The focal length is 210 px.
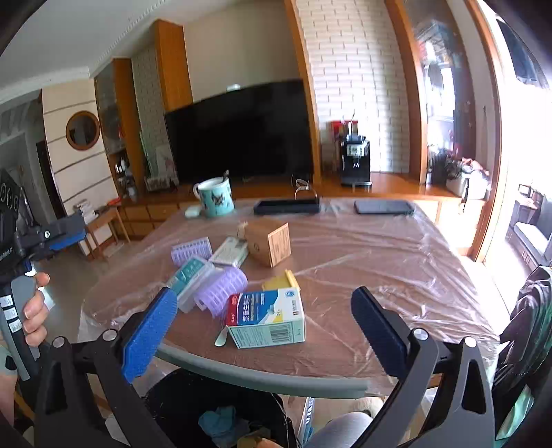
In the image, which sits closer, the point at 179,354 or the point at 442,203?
the point at 179,354

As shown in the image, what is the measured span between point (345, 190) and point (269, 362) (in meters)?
1.31

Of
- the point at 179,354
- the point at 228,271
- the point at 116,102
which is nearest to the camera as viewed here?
the point at 179,354

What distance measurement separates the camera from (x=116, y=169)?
2.26 meters

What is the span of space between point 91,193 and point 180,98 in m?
1.65

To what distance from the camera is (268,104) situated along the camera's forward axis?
4.224 ft

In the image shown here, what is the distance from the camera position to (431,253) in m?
0.28

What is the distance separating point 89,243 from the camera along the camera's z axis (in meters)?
1.96

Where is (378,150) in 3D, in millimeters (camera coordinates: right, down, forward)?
(969, -691, 1536)

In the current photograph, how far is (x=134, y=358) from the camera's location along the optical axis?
5.8 centimetres

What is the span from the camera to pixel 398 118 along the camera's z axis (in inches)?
52.09

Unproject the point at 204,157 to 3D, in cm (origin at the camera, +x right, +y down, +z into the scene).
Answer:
(-51.1, -62.0, 165.9)

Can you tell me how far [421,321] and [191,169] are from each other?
1891mm

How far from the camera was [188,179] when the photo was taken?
181.3cm

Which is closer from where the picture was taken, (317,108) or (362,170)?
(362,170)

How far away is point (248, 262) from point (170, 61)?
82.87 inches

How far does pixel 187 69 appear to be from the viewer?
1566 mm
